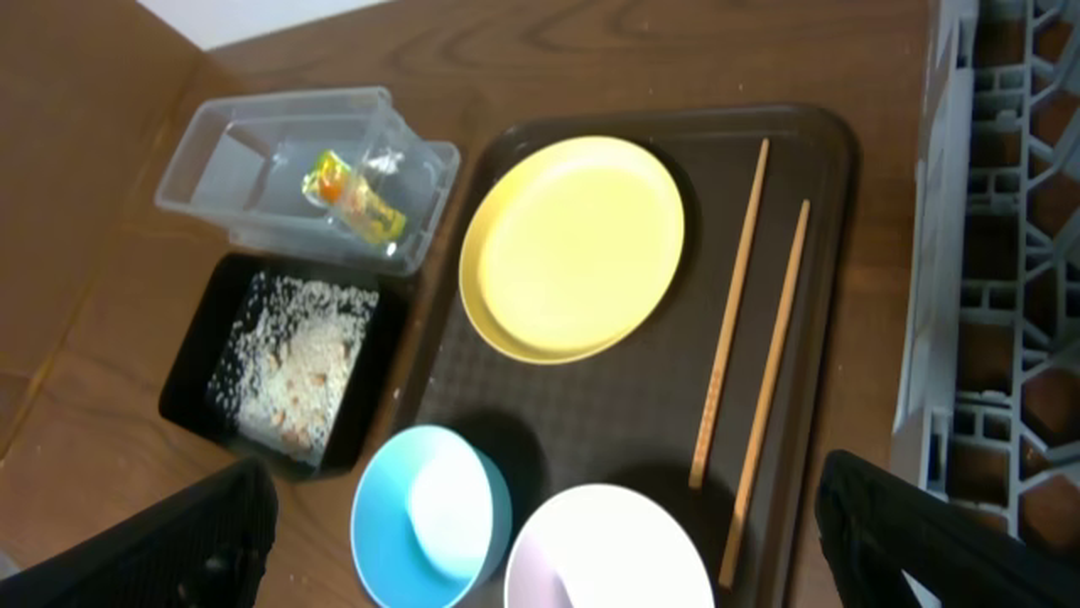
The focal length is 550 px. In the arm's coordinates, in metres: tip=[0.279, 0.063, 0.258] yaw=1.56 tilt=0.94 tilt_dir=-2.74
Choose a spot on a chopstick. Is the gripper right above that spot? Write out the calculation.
Chopstick: pixel (736, 529)
Where the gripper would land: (757, 527)
Error right in the picture ~ -0.011 m
Error up in the picture ~ -0.001 m
Picture right, in the arm's axes = (cos(yaw), sin(yaw)) = (cos(1.56), sin(1.56)) = (0.011, 1.000)
Picture up, in the arm's axes = (-sin(yaw), cos(yaw)) = (-1.000, 0.011)
Move = error right * picture right + error up * picture up = -0.011 * (0.011, 1.000) + (-0.001) * (-1.000, 0.011) = (0.001, -0.011) m
New position = tip + move = (0.279, 0.063) + (0.001, -0.011) = (0.280, 0.052) m
Distance to move = sqrt(0.001**2 + (-0.011)**2) = 0.011 m
Lined up (within 0.02 m)? 0.011 < 0.02, so yes
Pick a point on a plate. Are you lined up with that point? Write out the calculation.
Plate: pixel (571, 250)
Where the gripper would land: (757, 527)
Error right in the picture ~ -0.108 m
Error up in the picture ~ 0.199 m
Picture right, in the arm's axes = (cos(yaw), sin(yaw)) = (cos(1.56), sin(1.56)) = (0.011, 1.000)
Picture up, in the arm's axes = (-sin(yaw), cos(yaw)) = (-1.000, 0.011)
Move = error right * picture right + error up * picture up = -0.108 * (0.011, 1.000) + 0.199 * (-1.000, 0.011) = (-0.200, -0.106) m
New position = tip + move = (0.279, 0.063) + (-0.200, -0.106) = (0.079, -0.043) m
Distance to move = sqrt((-0.200)**2 + (-0.106)**2) = 0.226 m
Lined up (within 0.02 m)? 0.226 >= 0.02, so no
